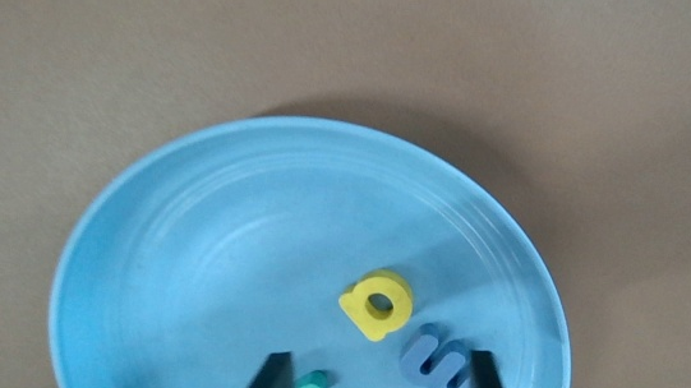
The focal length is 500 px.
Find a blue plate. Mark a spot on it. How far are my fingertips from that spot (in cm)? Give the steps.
Where the fingertips would meet: at (381, 375), depth ~ 16.4 cm
Blue plate: at (213, 258), depth ~ 19.7 cm
Forward = object depth - fingertip depth = 19.7 - 16.4 = 3.3 cm
Right of the fingertips ~ -6.9 cm
Down from the fingertips ~ -3.4 cm
Total distance = sqrt(forward**2 + right**2 + down**2) = sqrt(3.3**2 + (-6.9)**2 + (-3.4)**2) = 8.4 cm
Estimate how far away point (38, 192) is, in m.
0.198
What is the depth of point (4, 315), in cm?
21.5
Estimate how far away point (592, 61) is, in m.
0.174
